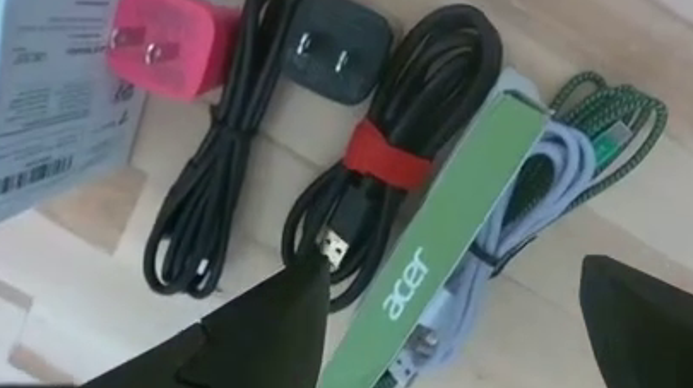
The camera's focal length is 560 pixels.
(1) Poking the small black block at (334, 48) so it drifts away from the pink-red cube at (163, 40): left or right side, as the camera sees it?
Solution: Left
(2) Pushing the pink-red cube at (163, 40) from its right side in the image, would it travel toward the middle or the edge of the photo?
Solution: The edge
